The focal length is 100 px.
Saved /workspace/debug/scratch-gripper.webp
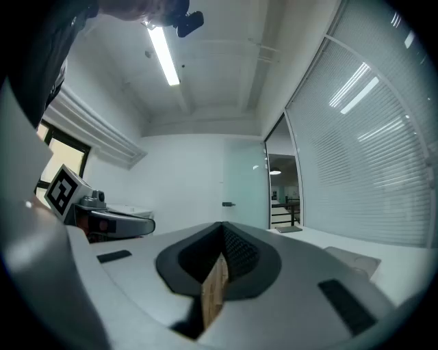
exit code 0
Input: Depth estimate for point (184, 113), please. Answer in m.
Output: 2.3 meters.
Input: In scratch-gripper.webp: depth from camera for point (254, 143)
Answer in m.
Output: 2.1 meters.
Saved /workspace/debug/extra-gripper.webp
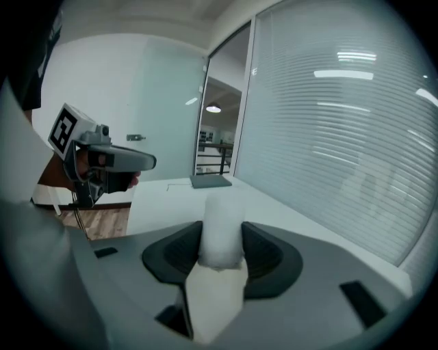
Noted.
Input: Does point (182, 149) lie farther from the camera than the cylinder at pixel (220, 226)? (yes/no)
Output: Yes.
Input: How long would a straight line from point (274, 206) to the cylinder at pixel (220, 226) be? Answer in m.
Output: 0.4 meters.
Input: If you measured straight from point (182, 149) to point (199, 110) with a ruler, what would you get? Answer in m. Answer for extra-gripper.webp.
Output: 0.6 meters.
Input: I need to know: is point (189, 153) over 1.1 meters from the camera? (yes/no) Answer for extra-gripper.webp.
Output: Yes.
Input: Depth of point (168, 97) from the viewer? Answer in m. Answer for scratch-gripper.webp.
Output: 2.0 meters.
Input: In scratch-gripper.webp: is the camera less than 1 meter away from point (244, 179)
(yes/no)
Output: No.
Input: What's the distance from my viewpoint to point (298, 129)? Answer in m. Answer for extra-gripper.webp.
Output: 0.4 meters.
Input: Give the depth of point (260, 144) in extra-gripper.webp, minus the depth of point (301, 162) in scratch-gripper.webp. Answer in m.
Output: -0.4 meters.
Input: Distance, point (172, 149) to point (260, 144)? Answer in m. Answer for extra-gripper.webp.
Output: 1.1 meters.
